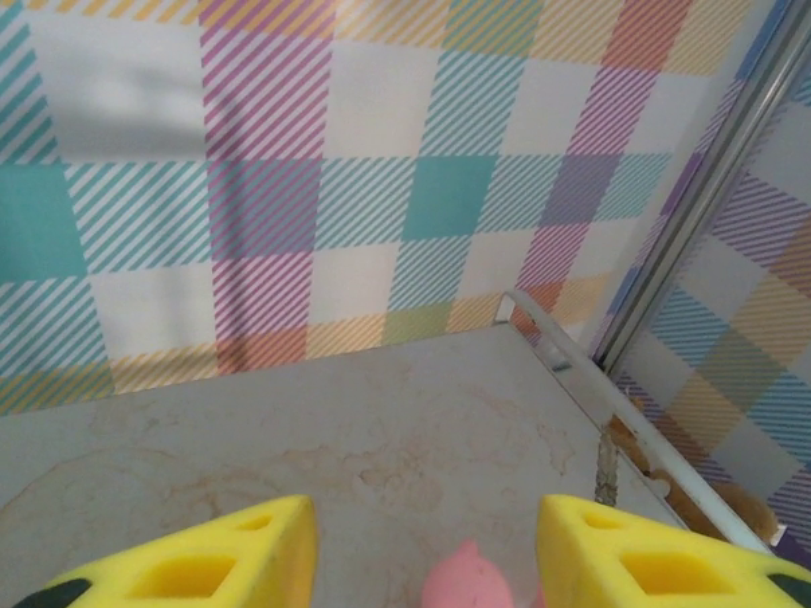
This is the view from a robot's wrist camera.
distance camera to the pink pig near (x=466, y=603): 15.6 centimetres.
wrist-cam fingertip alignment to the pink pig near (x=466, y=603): Right by 1.3 centimetres and down by 7.1 centimetres.
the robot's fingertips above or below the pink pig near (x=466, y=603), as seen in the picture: Above.
